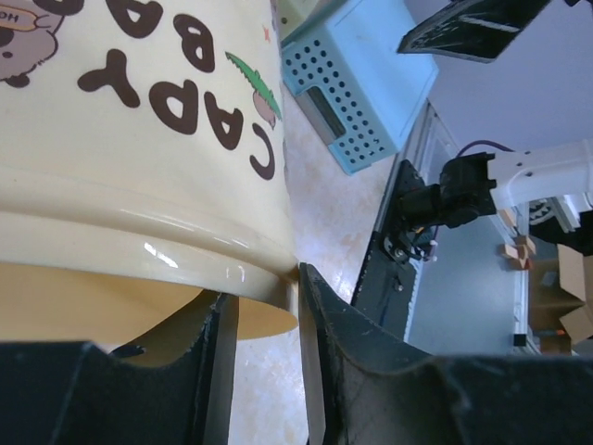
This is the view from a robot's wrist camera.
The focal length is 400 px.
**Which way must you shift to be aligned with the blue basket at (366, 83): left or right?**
right

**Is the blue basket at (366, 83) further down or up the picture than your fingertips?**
Up

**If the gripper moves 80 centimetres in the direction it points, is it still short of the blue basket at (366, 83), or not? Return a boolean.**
False

